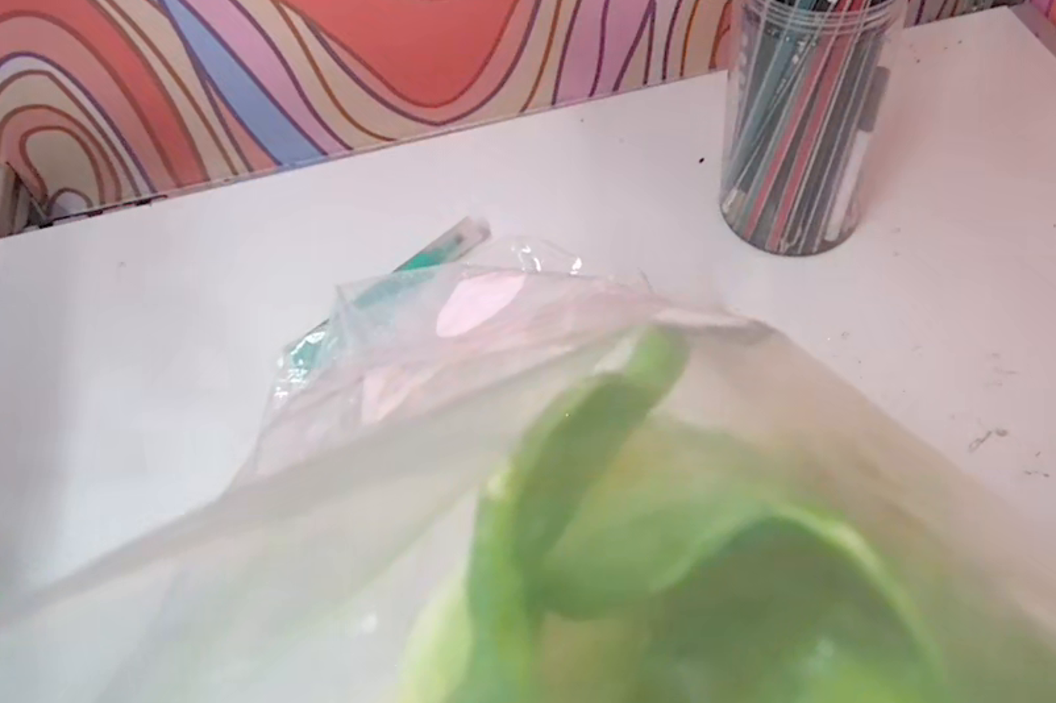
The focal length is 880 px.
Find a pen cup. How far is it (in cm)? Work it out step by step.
Pixel: (809, 58)
Edge pixels: (729, 106), (873, 126)
Span in the image = √((873 - 729)² + (126 - 106)²) = 145 px
Physical span ≈ 7.7 cm
Depth = focal length · physical span / span in the image = 880 · 7.7 / 145 = 46.7 cm
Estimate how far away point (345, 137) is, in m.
0.620
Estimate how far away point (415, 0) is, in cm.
57.0
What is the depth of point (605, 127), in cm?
58.4
